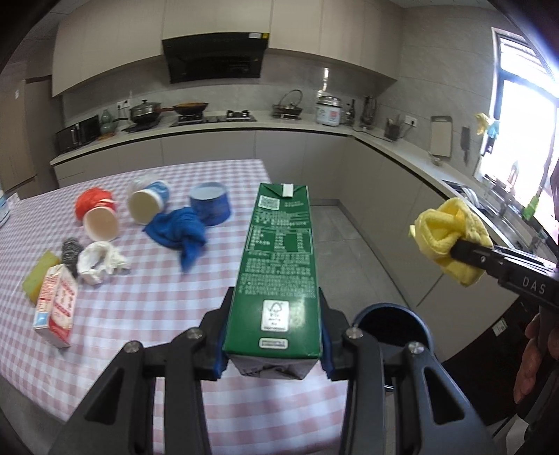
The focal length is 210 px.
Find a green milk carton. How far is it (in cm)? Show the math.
Location: (276, 266)
Edges: (237, 276), (318, 285)
Apparent size = √((318 − 237)² + (285 − 276)²) = 81 px
Physical size ≈ 3.5 cm
Depth = focal length × physical size ÷ apparent size = 210 × 3.5 ÷ 81 = 9.1 cm
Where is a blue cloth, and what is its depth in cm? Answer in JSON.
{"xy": [180, 231], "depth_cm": 28.7}
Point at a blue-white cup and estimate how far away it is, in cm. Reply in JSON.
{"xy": [149, 203], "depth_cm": 33.0}
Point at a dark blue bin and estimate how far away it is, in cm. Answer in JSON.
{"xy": [393, 326], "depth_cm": 50.1}
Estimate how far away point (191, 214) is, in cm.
32.0
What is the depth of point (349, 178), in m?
1.841
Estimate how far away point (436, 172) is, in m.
1.064
